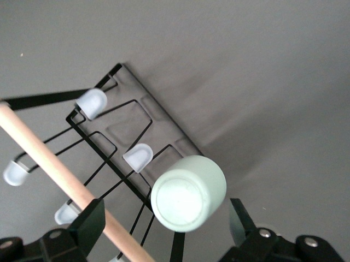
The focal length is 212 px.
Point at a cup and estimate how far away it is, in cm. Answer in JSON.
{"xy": [188, 192], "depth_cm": 18.6}
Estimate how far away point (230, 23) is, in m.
0.29
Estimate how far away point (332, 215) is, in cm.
34.7
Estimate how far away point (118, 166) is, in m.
0.36
